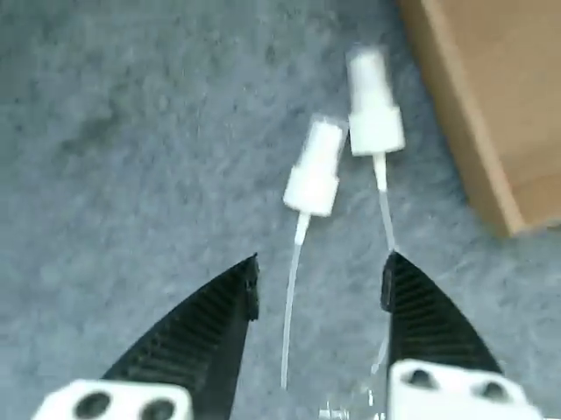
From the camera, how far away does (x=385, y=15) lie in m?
0.168

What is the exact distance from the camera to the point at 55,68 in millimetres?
189

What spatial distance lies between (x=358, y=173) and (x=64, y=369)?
202 mm

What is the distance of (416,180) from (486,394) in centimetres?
12.1

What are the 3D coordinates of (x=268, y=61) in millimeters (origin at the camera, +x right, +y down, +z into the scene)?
(-5, -67, 178)

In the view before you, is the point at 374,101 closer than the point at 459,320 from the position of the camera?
No

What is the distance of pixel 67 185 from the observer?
20.3 centimetres

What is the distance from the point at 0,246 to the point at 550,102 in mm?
279

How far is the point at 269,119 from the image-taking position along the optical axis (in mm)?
184

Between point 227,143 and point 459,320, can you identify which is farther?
point 227,143

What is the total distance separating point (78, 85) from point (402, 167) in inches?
6.22

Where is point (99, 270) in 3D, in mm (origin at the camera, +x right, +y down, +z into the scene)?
(-97, 33, 213)

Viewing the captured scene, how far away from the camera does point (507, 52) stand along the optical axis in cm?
16.6

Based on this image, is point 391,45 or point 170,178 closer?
point 391,45

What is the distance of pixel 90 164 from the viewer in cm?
19.9

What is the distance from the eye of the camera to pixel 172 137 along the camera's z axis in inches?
7.51

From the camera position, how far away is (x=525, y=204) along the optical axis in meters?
0.159

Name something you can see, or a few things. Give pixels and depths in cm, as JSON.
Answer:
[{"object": "box", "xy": [491, 97], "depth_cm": 17.0}]
